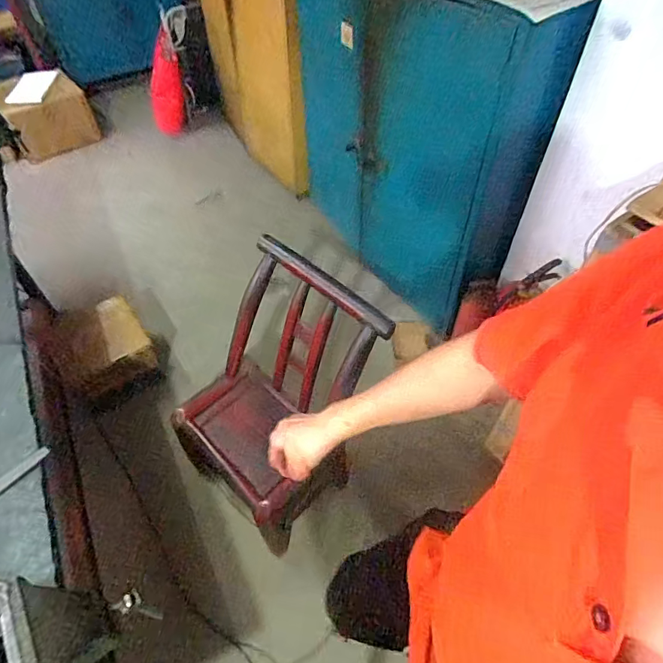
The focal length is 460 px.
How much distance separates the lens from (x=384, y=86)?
3.978ft

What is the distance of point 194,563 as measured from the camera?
1.264 m

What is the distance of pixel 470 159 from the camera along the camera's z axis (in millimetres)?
1293

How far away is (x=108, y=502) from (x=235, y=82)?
179.8cm

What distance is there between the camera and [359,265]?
1.957 meters

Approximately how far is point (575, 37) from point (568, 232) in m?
0.461

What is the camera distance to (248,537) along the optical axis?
1.319m

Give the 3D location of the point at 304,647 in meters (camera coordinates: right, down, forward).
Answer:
(-0.073, 0.826, 1.231)

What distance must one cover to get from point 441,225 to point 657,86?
24.37 inches

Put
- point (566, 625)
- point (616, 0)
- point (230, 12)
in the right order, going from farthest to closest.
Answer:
point (230, 12), point (616, 0), point (566, 625)

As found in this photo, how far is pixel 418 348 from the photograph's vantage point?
183.0 cm

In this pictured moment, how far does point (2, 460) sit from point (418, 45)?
1.237m

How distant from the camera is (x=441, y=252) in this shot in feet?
5.056

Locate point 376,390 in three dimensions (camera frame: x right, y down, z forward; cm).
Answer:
(5.1, 6.7, 53.6)

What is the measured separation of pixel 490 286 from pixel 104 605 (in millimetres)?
1416

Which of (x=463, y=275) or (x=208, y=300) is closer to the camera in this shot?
(x=463, y=275)

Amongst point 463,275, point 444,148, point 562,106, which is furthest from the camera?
point 463,275

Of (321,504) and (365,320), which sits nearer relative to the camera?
(365,320)

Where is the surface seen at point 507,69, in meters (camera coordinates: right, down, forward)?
(0.404, -0.604, 1.069)

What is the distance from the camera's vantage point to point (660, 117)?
3.220 ft

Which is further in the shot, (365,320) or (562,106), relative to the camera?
(562,106)

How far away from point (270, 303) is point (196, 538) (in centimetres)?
82.0

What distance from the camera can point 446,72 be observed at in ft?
3.527
